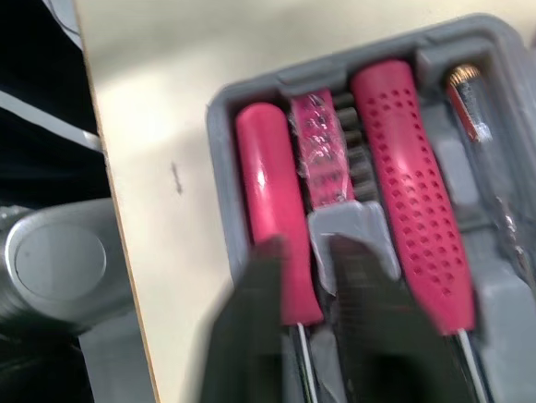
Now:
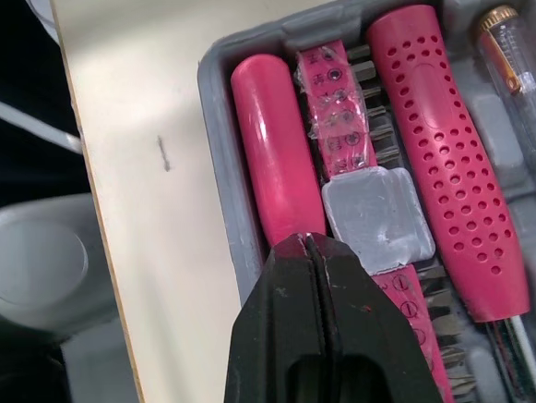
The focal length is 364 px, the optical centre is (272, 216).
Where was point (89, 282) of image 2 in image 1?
[108, 280]
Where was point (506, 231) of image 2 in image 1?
[458, 260]
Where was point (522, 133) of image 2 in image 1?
[479, 175]
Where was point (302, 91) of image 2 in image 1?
[293, 132]
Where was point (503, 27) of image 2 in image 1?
[466, 82]
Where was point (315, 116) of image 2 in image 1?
[303, 156]
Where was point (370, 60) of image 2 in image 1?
[353, 107]
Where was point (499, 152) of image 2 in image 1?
[458, 191]
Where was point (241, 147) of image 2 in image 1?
[241, 179]
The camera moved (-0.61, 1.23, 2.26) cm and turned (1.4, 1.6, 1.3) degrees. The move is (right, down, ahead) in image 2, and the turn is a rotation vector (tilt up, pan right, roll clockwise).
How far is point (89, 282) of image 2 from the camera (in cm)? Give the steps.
Same point in image 1: (108, 280)
Lens distortion: small
Without the rotation = (108, 280) rotated by (-1.4, -1.6, -1.3) degrees = (96, 294)
Disparity in y = 294 - 282 = 12 px
Pixels from centre = 294 - 216 = 78 px
Depth = (focal length * move down - pixels from centre * move ahead) / disparity = (364 * 1.23 - 78 * 2.26) / 12 = (447.72 - 176.28) / 12 = 271.44 / 12 = 22.6 cm
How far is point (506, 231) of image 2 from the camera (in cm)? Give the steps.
Same point in image 1: (458, 260)
Lens distortion: small
Without the rotation = (458, 260) rotated by (-1.4, -1.6, -1.3) degrees = (447, 264)
Disparity in x = 447 - 506 = -59 px
Pixels from centre = 447 - 272 = 175 px
Depth = (focal length * move right - pixels from centre * move ahead) / disparity = (364 * (-0.61) - 175 * 2.26) / (-59) = (-222.04 - 395.5) / (-59) = -617.54 / (-59) = 10.5 cm
